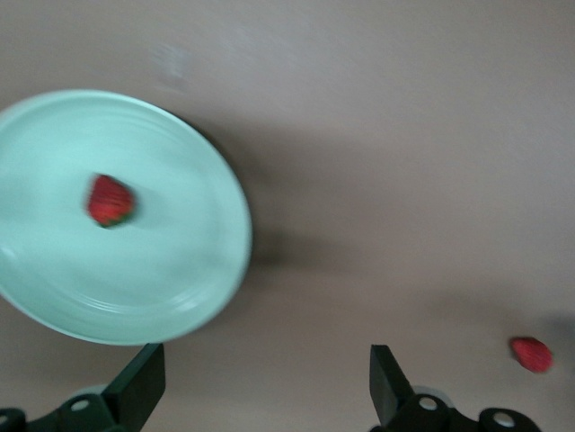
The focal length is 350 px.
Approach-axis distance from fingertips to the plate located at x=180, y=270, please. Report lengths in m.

0.129 m.

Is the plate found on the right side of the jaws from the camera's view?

No

